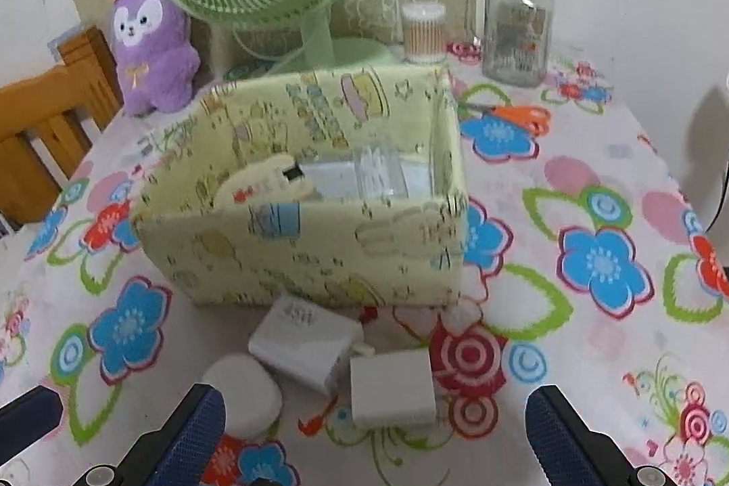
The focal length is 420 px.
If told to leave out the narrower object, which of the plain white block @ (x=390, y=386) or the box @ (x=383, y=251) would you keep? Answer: the box
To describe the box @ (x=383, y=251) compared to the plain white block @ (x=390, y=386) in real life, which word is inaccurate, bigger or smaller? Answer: smaller
